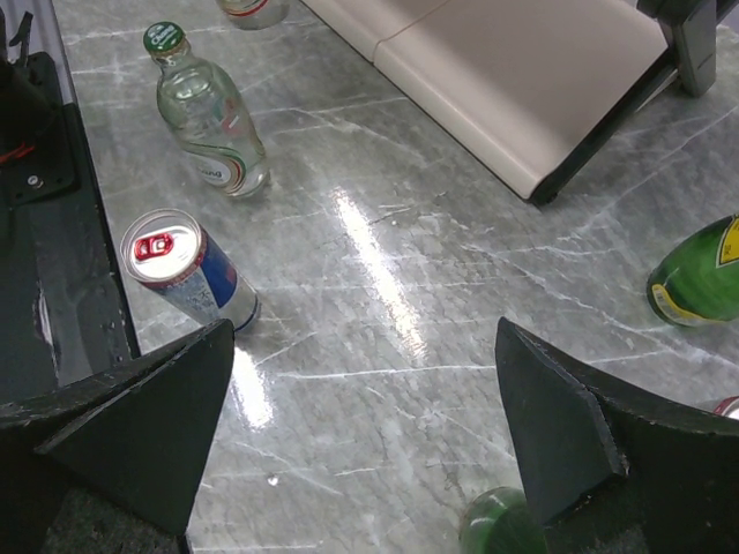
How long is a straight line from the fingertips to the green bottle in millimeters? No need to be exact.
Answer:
From the fingertips, the distance to the green bottle comes to 181 mm.
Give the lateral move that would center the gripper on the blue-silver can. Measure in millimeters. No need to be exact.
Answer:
The lateral shift required before the jaws line up with the blue-silver can is 114 mm left.
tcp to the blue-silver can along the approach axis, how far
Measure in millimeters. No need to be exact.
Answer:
Counting only the direction the gripper points, the blue-silver can is ahead of the jaw tips by 98 mm.
